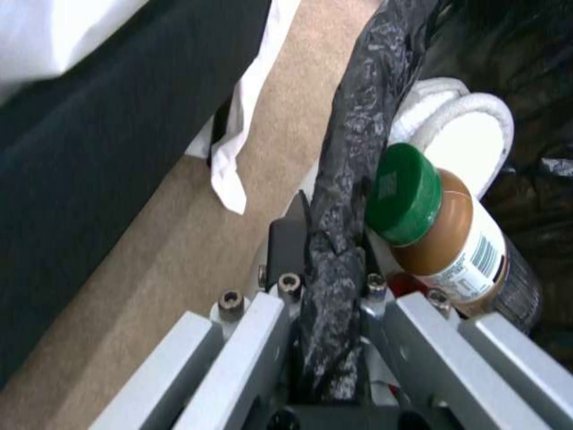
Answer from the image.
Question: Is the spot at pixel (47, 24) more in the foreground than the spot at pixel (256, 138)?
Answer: Yes.

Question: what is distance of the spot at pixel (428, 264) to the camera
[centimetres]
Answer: 16.5

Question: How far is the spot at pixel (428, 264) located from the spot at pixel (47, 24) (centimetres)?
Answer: 20.4

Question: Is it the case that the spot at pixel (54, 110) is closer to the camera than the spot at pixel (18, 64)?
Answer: No.

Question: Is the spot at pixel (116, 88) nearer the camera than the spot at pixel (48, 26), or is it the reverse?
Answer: spot at pixel (48, 26)

